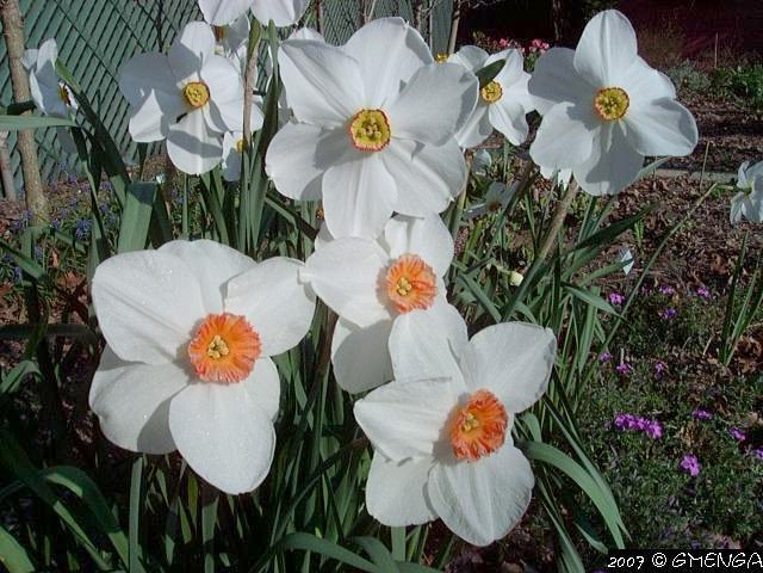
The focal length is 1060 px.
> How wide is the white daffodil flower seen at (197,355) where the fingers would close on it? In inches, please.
3 inches
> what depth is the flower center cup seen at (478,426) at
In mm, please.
363 millimetres
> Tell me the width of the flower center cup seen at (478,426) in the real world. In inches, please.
1 inch
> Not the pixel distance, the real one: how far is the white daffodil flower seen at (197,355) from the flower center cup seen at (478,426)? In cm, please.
10 centimetres
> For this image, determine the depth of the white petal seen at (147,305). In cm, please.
34 centimetres
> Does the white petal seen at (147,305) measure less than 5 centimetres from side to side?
Yes
